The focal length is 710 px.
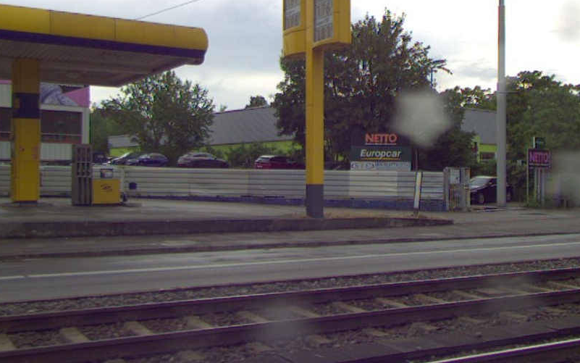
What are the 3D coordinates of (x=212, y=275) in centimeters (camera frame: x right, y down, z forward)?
(-126, 147, 1161)

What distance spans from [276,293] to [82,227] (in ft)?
31.9

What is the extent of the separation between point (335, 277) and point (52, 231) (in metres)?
9.38

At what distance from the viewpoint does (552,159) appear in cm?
4087

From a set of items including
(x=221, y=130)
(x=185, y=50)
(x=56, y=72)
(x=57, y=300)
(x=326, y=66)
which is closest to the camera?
(x=57, y=300)

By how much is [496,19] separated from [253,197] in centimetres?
1610

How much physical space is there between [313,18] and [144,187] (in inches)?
508

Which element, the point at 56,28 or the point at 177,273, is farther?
the point at 56,28

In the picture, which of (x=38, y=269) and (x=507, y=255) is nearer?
(x=38, y=269)

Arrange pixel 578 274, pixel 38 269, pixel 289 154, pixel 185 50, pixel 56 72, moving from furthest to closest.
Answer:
pixel 289 154 > pixel 56 72 > pixel 185 50 > pixel 38 269 > pixel 578 274

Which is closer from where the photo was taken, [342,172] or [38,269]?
[38,269]

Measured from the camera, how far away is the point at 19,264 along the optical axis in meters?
13.3

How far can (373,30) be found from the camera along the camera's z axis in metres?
51.0

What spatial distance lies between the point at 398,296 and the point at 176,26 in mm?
14166

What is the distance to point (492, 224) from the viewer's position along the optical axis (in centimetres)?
2316

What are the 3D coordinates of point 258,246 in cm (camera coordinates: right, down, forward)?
(-76, 148, 1701)

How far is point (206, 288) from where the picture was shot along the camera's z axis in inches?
367

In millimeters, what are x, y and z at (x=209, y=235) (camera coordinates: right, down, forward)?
(-2064, 1345, 18363)

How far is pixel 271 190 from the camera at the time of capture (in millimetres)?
30361

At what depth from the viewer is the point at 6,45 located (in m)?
20.8

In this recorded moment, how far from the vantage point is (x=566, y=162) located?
40.6m

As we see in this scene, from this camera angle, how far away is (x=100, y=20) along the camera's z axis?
2011 cm

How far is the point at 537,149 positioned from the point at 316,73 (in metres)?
19.3
